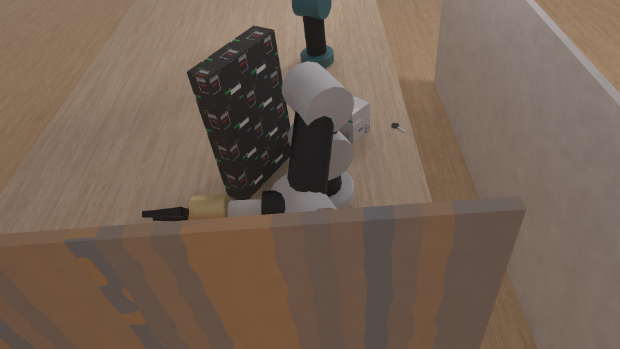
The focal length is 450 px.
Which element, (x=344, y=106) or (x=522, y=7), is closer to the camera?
(x=344, y=106)

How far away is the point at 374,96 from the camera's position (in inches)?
48.23

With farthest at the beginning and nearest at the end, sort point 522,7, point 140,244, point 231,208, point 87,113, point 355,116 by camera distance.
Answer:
point 87,113 > point 522,7 > point 355,116 > point 231,208 > point 140,244

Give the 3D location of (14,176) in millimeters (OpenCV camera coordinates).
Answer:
(-748, 6, 1132)

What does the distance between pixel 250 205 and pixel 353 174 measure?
0.320m

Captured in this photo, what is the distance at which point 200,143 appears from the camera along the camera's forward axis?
115.2 cm

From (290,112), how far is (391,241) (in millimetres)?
752

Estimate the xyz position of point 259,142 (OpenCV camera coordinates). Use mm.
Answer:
(-107, -67, 953)

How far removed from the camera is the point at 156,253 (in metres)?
0.529

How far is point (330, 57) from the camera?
1350mm

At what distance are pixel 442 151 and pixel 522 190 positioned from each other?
66.0cm

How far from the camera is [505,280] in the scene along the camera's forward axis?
147.7cm

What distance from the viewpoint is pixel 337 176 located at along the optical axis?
86.9cm

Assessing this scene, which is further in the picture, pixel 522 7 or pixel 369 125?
pixel 522 7

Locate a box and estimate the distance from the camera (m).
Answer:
(244, 110), 0.875 m

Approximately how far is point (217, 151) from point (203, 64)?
0.602 ft

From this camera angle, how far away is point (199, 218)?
75.4 centimetres

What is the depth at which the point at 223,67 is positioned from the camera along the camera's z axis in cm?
78.9
